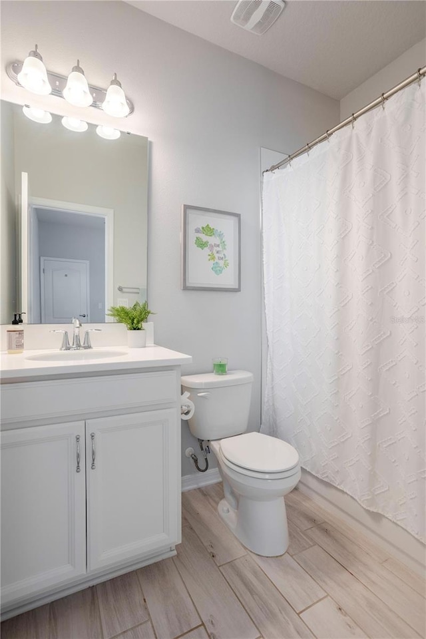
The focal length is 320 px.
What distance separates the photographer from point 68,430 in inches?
45.0

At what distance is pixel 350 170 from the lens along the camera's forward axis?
61.1 inches

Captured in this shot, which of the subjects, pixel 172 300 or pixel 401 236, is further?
pixel 172 300

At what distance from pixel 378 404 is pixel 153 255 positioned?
136cm

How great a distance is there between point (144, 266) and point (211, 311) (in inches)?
19.7

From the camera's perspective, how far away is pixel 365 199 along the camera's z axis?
1.47m

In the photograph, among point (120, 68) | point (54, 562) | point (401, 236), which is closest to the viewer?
point (54, 562)

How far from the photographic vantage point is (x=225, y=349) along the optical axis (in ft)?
6.77

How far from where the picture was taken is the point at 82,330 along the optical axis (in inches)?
64.6

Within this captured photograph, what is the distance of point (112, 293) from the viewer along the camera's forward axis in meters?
1.71

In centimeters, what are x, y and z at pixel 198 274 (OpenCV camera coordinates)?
(-9, -27, 196)

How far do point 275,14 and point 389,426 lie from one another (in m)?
2.15

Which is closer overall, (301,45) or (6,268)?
(6,268)

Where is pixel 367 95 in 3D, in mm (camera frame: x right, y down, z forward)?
(1102, -1595, 2307)

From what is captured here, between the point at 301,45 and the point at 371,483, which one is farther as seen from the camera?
the point at 301,45

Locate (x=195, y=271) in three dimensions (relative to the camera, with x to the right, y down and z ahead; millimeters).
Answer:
(-106, -290, 1946)

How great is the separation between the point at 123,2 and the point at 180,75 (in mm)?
419

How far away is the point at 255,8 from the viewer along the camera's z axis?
1676mm

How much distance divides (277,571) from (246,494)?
308mm

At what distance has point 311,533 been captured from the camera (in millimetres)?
1559

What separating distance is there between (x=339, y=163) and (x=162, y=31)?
49.8 inches

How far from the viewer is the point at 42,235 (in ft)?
5.08

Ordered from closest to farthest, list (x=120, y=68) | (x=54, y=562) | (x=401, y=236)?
(x=54, y=562) → (x=401, y=236) → (x=120, y=68)
